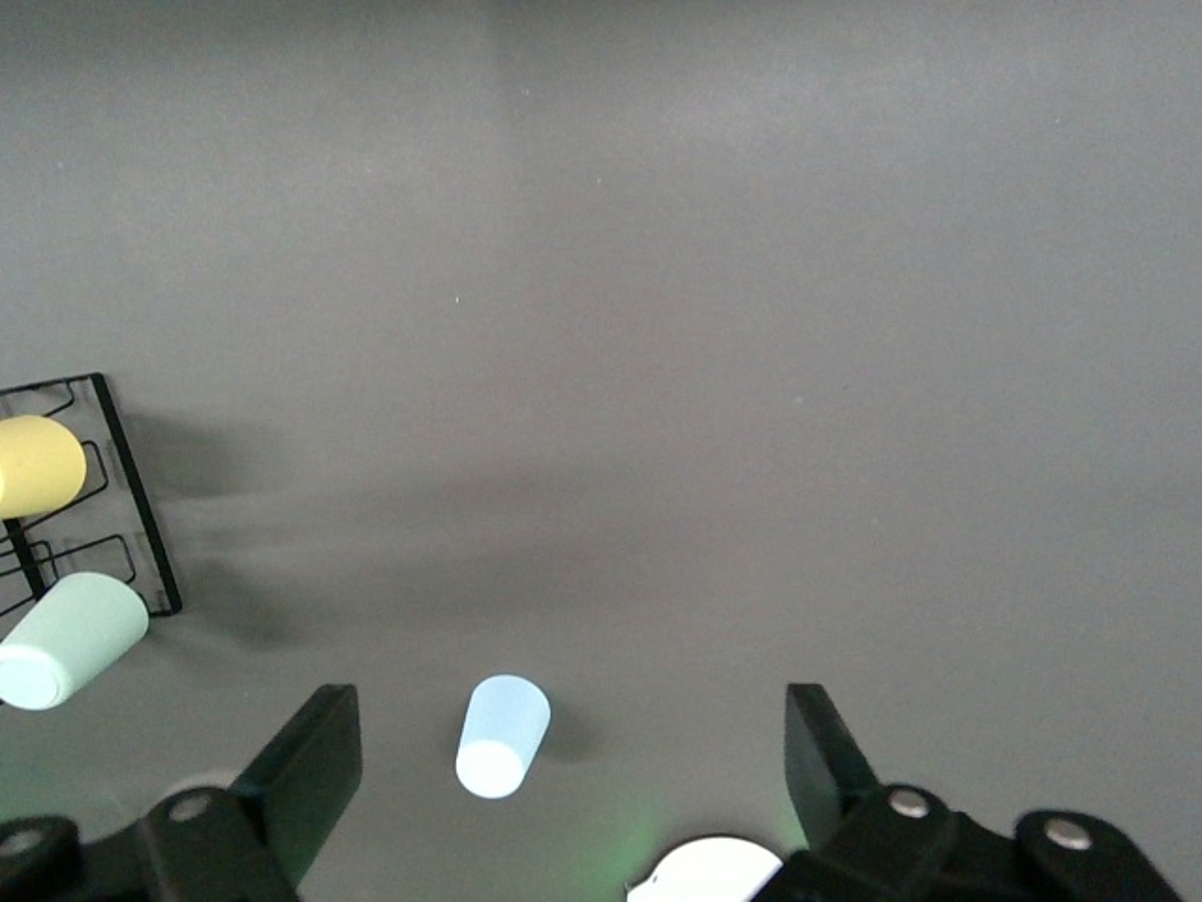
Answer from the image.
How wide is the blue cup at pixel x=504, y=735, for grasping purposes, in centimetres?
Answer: 6.8 centimetres
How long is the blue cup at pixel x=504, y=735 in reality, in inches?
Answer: 4.3 inches
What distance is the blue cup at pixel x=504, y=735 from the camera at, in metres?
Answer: 0.602 metres
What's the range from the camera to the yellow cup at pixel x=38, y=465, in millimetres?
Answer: 522 millimetres
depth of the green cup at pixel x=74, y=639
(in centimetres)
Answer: 53.7 centimetres
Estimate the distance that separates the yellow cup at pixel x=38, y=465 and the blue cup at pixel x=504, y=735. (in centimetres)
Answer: 40.6 centimetres
